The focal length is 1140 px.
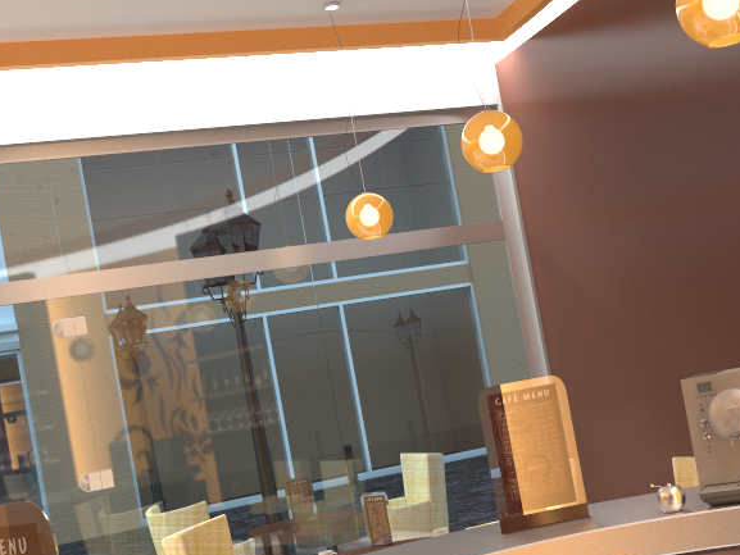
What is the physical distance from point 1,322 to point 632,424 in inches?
162

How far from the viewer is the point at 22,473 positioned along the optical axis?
7173mm

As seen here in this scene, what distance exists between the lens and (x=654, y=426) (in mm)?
7179

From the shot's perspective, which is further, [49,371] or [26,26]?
[49,371]

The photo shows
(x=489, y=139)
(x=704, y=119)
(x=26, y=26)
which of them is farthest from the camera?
(x=26, y=26)

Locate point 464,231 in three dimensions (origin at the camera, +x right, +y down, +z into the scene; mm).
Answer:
(703, -338, 8425)

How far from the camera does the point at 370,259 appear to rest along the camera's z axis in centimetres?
816

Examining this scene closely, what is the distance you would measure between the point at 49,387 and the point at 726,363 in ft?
13.7

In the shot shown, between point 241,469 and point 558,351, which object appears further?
point 558,351

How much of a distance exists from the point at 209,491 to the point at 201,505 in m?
0.10

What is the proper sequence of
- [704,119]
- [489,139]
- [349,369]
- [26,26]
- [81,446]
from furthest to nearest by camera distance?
1. [349,369]
2. [81,446]
3. [26,26]
4. [704,119]
5. [489,139]

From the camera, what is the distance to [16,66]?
7.03 metres

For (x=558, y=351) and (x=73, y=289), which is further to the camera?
(x=558, y=351)

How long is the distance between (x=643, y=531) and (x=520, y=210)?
574 centimetres

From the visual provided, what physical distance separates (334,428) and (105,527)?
65.3 inches

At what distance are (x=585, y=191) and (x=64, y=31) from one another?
3443 millimetres

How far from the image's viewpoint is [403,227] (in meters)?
8.28

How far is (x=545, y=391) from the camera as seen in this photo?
10.5 feet

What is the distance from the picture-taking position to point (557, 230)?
26.4 ft

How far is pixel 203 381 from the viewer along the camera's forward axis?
7634mm

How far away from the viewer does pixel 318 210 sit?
8088 mm

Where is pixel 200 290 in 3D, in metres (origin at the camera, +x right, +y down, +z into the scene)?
(-1.14, 0.09, 7.72)

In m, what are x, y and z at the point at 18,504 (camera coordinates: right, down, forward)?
(-0.37, 0.24, 1.21)
